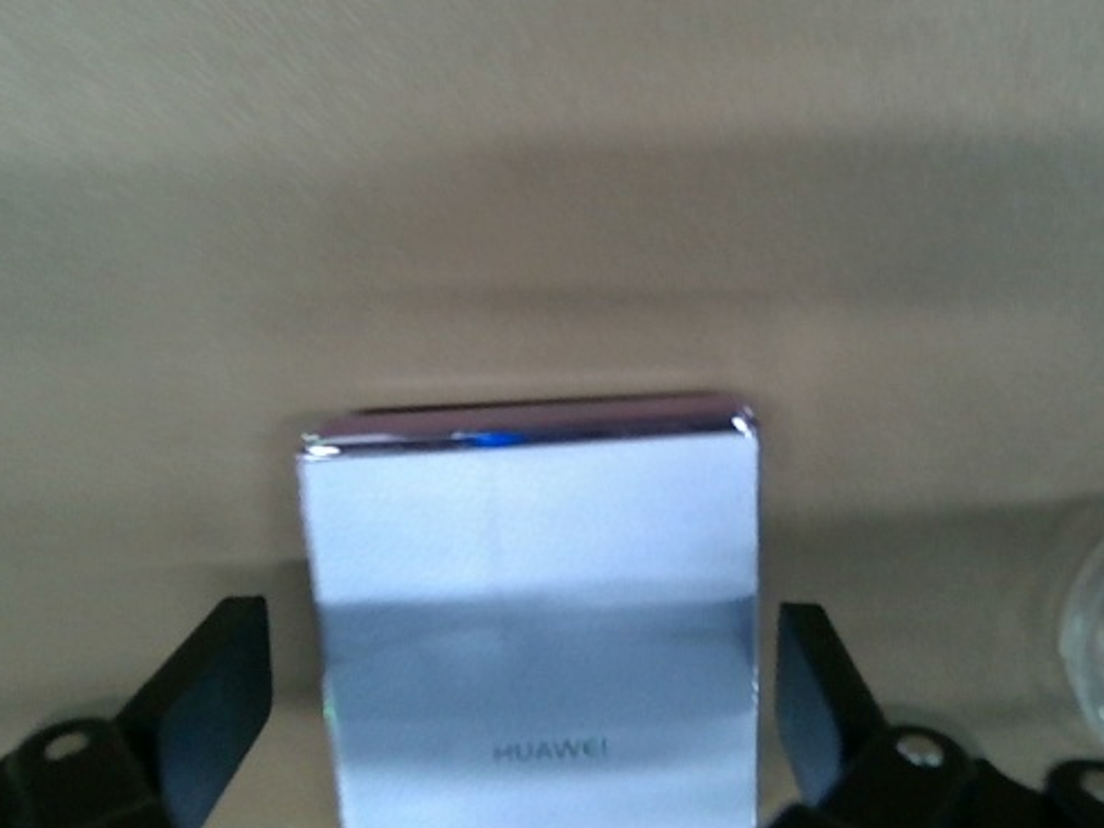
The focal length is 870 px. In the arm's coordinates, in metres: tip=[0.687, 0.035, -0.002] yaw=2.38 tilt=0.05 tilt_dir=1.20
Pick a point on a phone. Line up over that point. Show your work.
Phone: pixel (530, 618)
Going straight down, the gripper lands at: (531, 624)
Offset right in the picture ≈ 0.000 m
Offset up in the picture ≈ 0.007 m
Picture right, in the arm's axes = (cos(yaw), sin(yaw)) = (cos(2.38), sin(2.38)) = (-0.724, 0.690)
Picture up, in the arm's axes = (-sin(yaw), cos(yaw)) = (-0.690, -0.724)
Move = offset right · picture right + offset up · picture up = 0.000 · (-0.724, 0.690) + 0.007 · (-0.690, -0.724) = (-0.005, -0.005) m
New position = tip + move = (0.687, 0.035) + (-0.005, -0.005) = (0.682, 0.030) m
Length of the move = √((-0.005)² + (-0.005)²) = 0.007 m
Lined up already (within 0.02 m)? 0.007 < 0.02, so yes
